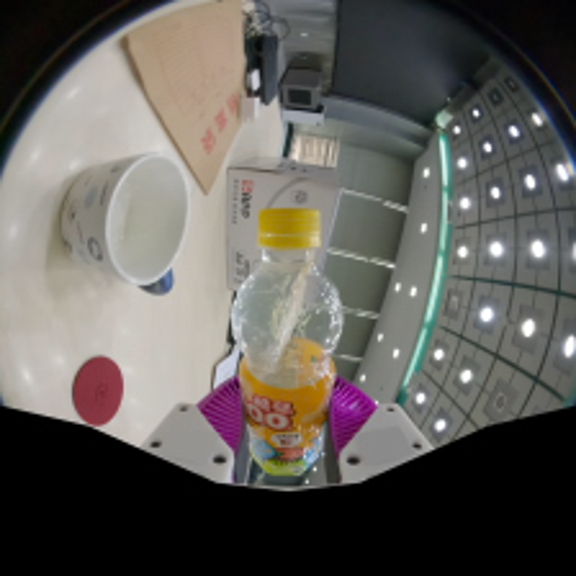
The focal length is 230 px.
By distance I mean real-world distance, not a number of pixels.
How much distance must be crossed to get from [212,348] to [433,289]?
140.63 inches

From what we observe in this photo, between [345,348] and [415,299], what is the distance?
8.781 ft

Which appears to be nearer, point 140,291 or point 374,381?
point 140,291

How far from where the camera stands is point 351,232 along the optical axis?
4923 millimetres

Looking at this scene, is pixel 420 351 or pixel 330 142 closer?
pixel 420 351

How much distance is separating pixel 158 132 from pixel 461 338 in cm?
310.0

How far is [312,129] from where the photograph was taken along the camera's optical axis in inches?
153.46

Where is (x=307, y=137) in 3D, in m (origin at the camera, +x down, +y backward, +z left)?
(-3.439, -4.322, -0.435)

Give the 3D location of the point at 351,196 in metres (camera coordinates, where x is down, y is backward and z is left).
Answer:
(-2.048, -4.665, -1.417)

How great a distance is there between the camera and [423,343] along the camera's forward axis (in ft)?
10.144

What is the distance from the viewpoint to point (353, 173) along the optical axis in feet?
14.695

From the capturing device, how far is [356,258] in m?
5.089

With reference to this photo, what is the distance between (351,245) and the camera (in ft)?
16.438

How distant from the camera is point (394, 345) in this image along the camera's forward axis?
411.1 cm

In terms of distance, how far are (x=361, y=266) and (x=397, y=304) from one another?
1280 millimetres

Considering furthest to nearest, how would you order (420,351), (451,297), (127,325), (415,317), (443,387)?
(415,317) → (420,351) → (451,297) → (443,387) → (127,325)

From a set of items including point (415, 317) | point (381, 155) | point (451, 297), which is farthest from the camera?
point (381, 155)

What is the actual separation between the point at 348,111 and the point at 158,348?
4.687 meters

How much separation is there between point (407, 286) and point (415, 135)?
128.35 inches

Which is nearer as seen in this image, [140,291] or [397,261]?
[140,291]

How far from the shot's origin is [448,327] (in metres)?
2.469

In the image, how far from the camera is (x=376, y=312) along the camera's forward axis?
5438 mm

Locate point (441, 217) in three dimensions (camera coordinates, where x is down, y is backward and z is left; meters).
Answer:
(-1.182, -3.008, -2.579)
